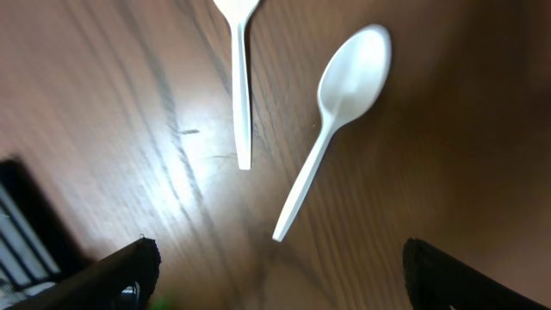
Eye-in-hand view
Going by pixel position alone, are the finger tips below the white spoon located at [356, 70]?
Yes.
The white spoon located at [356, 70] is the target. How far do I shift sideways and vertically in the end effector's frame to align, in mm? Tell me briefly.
Move 52 millimetres to the right and 42 millimetres up.
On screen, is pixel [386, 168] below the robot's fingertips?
No.
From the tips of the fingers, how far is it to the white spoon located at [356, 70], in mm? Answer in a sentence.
The gap from the gripper tips to the white spoon located at [356, 70] is around 133 millimetres.
